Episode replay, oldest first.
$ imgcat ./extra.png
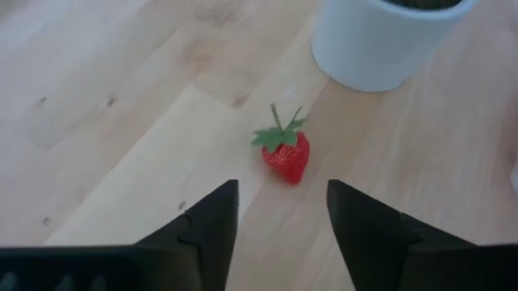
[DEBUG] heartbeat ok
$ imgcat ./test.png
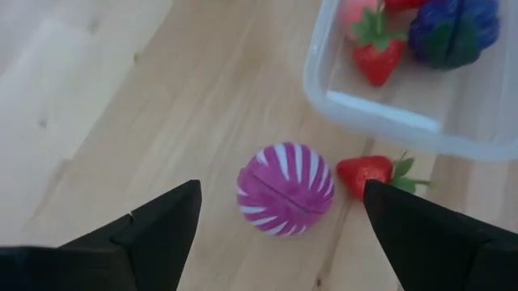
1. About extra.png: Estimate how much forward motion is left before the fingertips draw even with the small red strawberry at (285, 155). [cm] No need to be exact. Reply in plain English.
It's 6 centimetres.
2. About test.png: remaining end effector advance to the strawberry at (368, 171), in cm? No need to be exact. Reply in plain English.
About 5 centimetres along the axis.
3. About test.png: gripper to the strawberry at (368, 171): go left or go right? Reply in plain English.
My answer: right.
